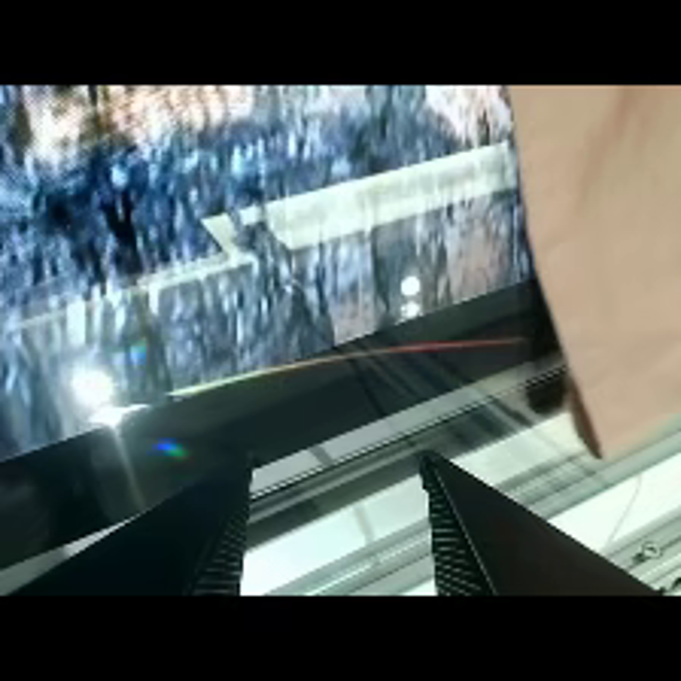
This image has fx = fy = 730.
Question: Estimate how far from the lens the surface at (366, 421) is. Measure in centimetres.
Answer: 27.1 cm

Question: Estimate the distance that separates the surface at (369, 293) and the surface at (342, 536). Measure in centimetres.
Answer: 10.4 cm

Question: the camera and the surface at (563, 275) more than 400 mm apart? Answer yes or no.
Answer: No

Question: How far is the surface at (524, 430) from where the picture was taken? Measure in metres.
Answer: 0.311 m

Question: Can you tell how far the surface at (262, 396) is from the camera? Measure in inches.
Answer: 9.7 in

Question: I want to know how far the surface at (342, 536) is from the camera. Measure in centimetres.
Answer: 29.1 cm

